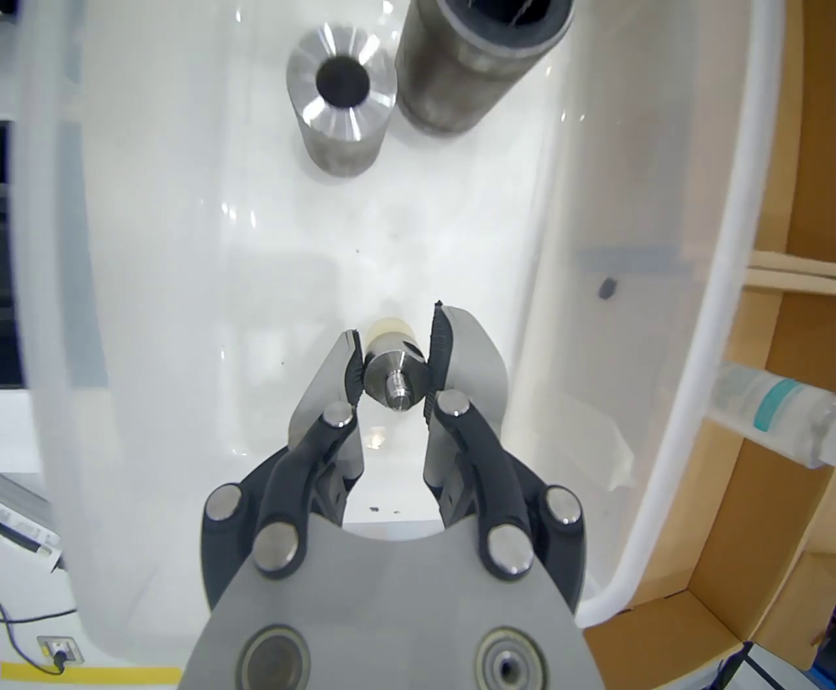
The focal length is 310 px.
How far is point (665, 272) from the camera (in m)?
0.110
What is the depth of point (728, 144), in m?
0.089
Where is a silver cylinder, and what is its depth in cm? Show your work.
Position in the image: (341, 72)
Edges: (296, 113), (397, 81)
Size in the image = sqrt((397 - 296)^2 + (113 - 81)^2) = 106 px
True size ≈ 3.7 cm
Depth = focal length * true size / size in the image = 310 * 3.7 / 106 = 10.8 cm
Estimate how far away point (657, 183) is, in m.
0.114
